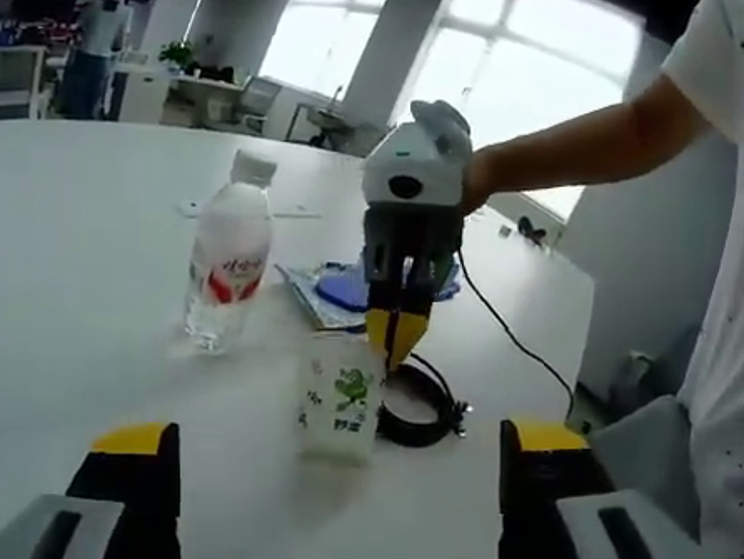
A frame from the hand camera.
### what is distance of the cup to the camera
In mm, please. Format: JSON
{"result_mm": 219}

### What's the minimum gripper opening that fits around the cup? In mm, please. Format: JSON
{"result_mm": 52}

